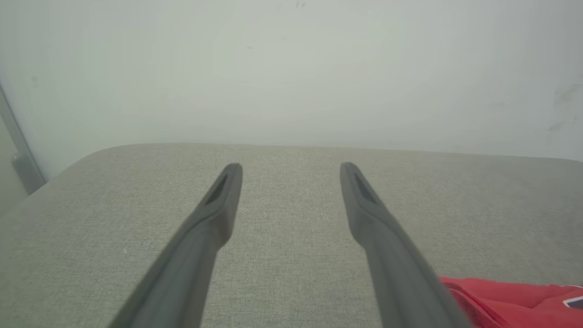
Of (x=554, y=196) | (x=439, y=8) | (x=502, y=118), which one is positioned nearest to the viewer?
(x=554, y=196)

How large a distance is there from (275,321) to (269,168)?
0.767ft

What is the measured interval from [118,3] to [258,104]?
0.353m

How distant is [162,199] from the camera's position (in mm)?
324

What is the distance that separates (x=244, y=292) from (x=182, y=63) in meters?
0.521

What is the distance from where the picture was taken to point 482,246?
0.272m

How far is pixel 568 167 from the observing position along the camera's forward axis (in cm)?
45.1

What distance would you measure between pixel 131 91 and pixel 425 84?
0.708m

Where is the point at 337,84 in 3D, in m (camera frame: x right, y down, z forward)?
(0.108, -0.190, 0.580)

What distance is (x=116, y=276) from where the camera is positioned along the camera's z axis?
23.2 cm

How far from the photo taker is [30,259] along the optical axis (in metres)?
0.247

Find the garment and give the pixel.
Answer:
[529, 305]

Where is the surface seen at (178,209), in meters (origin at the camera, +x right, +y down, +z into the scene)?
(-0.137, 0.055, 0.309)

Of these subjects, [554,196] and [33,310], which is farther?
[554,196]

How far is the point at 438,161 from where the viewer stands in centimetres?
44.4

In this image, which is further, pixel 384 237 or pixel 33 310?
pixel 33 310

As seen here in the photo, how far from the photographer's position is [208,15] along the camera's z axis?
0.508 meters

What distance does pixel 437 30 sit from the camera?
0.518 m
